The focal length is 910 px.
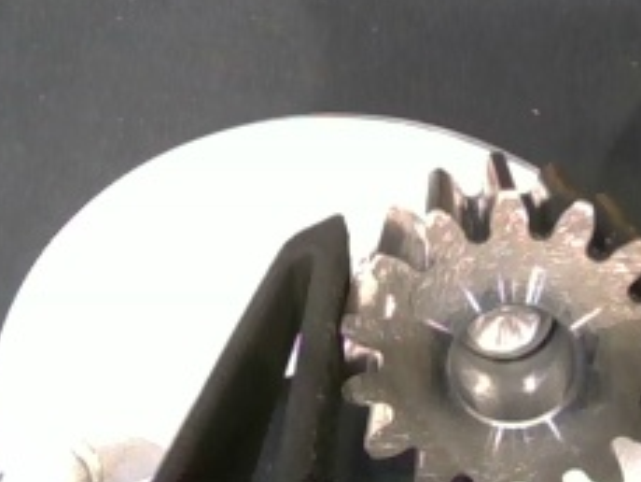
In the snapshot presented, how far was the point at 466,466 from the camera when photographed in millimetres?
112

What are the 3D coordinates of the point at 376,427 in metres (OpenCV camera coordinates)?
(0.007, 0.023, 0.113)

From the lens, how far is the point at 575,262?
10.3cm

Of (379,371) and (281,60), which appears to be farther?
(281,60)

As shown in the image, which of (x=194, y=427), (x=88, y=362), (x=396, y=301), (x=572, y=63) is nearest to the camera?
(x=194, y=427)

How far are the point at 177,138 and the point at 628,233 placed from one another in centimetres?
8.7

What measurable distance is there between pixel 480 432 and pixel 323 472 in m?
0.031

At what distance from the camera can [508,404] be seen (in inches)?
4.31

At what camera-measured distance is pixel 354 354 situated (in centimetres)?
11.3

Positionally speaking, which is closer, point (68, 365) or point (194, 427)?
point (194, 427)

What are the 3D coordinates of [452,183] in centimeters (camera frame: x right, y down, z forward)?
(1.6, -0.7, 11.1)

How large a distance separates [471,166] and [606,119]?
0.024m

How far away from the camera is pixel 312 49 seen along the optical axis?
15.5 centimetres

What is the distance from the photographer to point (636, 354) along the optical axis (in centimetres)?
10.4

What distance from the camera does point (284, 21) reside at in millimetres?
155

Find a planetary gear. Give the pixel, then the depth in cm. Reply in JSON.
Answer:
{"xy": [510, 365], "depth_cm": 10.8}

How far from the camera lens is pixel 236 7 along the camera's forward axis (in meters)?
0.157
